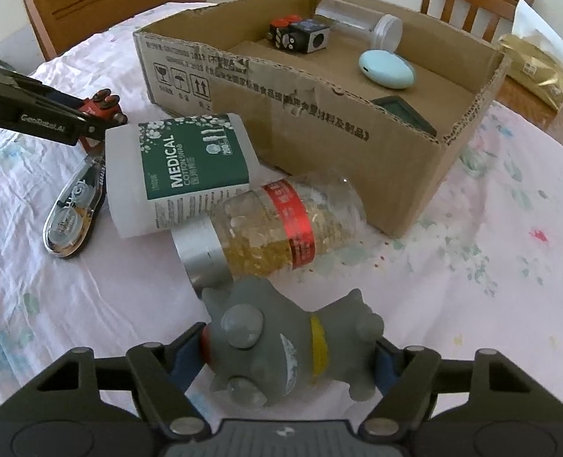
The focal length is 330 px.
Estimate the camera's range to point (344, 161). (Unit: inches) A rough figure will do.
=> About 7 in.
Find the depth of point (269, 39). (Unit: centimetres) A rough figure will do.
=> About 31 cm.
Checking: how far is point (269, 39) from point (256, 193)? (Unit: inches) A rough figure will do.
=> About 9 in.
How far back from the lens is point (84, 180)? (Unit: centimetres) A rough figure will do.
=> About 19 cm.
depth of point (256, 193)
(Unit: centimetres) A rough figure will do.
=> About 16 cm.
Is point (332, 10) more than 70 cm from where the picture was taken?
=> No.
